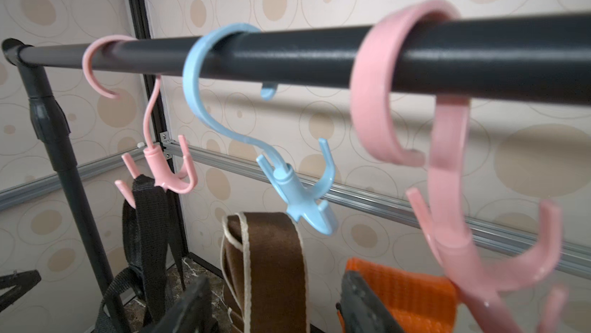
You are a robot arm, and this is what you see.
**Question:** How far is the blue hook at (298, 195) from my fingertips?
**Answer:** Around 56 mm, I'd say.

